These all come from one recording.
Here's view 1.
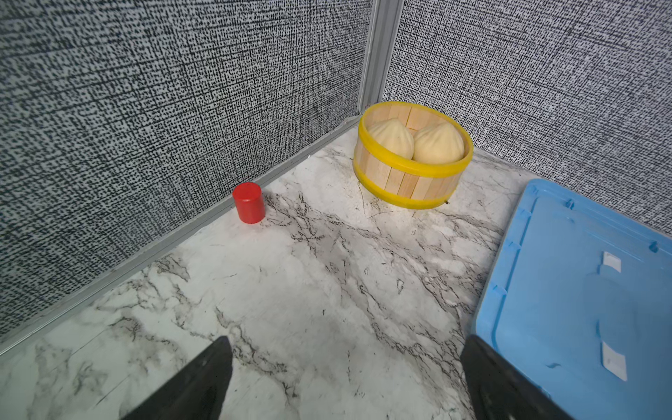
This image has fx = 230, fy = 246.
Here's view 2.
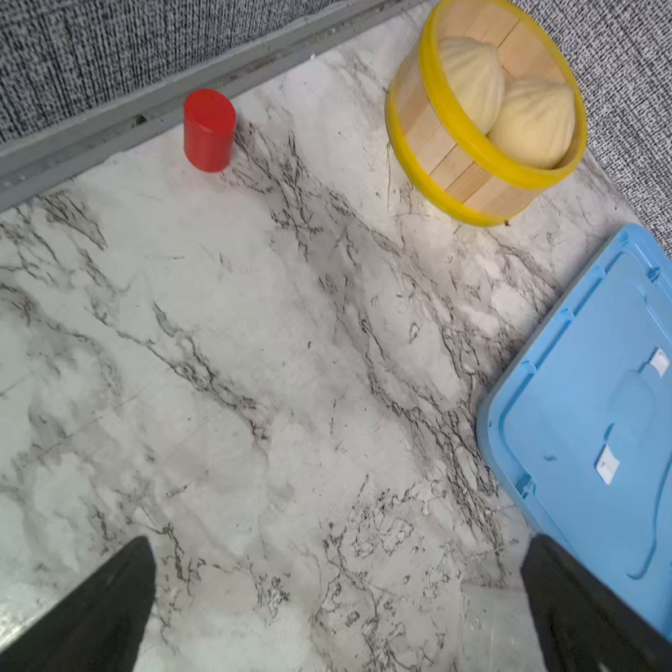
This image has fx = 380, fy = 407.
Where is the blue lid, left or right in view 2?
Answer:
right
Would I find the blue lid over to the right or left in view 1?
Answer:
right
